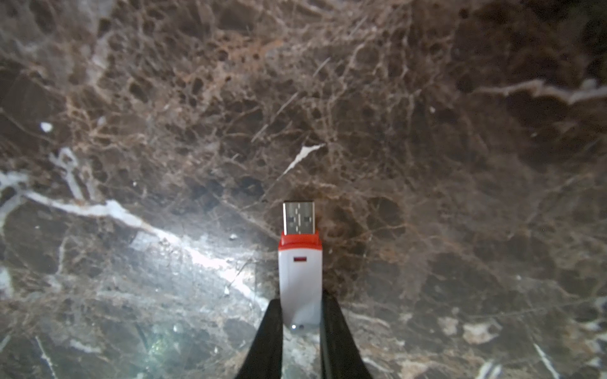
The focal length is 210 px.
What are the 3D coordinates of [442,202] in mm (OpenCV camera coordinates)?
(56, 5, 85)

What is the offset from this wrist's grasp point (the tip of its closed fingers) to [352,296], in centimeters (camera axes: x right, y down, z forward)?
(2.2, -0.5, 0.0)

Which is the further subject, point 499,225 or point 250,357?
point 499,225

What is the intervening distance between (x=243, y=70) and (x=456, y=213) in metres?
0.10

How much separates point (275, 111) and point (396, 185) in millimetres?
54

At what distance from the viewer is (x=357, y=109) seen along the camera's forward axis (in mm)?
79

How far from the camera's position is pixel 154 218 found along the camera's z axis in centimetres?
9.1

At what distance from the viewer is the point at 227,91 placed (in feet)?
0.26

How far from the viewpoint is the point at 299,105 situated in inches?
3.11

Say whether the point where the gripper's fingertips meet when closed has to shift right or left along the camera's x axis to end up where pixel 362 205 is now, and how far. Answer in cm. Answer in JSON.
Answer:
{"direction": "right", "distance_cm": 2.4}

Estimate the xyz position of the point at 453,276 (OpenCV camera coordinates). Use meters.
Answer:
(0.066, 0.036, 0.092)

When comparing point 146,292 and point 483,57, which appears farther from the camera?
point 146,292

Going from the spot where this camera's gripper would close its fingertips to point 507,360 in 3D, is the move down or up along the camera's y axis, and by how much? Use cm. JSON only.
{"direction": "down", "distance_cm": 2.5}

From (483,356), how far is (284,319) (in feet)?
0.32

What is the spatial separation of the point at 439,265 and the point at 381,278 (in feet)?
0.08

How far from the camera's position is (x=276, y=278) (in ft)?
0.31

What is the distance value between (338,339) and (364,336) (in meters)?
0.04

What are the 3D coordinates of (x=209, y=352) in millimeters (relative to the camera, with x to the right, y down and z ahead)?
(-46, 76, 105)

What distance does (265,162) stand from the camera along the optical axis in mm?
84

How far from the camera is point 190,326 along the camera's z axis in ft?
0.34

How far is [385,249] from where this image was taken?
9.0 cm

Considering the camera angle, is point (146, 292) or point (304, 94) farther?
point (146, 292)

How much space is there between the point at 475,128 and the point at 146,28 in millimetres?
124

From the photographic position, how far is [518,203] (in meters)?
0.08

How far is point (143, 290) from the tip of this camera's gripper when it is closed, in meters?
0.07
